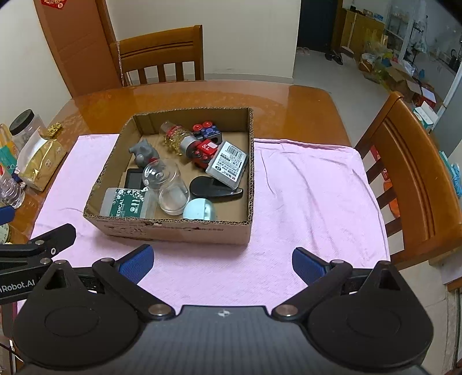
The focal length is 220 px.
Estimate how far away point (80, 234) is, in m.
0.336
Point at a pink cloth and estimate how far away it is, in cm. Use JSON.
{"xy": [303, 187], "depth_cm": 36.6}
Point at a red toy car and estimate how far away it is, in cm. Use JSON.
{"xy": [205, 151], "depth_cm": 36.5}
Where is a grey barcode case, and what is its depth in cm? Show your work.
Location: (229, 163)
Opposite edges: (214, 156), (242, 173)
Span in pixels = √((242 - 214)² + (173 - 156)²) = 33 px
Physical span ≈ 5.3 cm
Distance from the camera = focal length · physical span / span in pixels = 220 · 5.3 / 33 = 35.3 cm
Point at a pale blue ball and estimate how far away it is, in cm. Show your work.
Location: (198, 208)
Opposite edges: (184, 208), (214, 210)
Span in pixels = √((214 - 184)² + (210 - 208)²) = 30 px
Physical span ≈ 4.4 cm
Distance from the camera = focal length · physical span / span in pixels = 220 · 4.4 / 30 = 32.3 cm
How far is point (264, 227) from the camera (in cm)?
33.4
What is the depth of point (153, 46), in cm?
66.6
